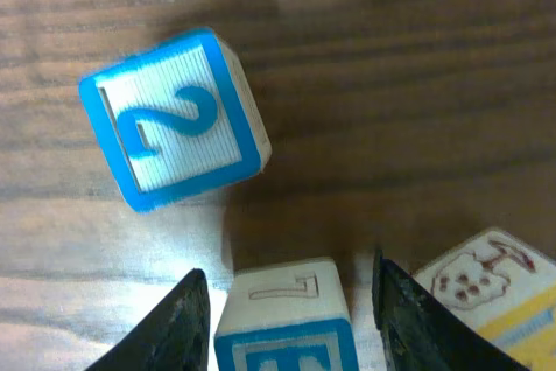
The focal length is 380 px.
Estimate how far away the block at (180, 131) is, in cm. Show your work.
Actual span ~ 2.9 cm
Edges: (149, 51), (204, 190)
Span in the image = sqrt((204 - 149)**2 + (190 - 51)**2) = 149 px
Depth = focal length * actual span / span in the image = 380 * 2.9 / 149 = 7.4 cm
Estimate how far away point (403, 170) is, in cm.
10.5
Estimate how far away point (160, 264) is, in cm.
11.1
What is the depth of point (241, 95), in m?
0.077
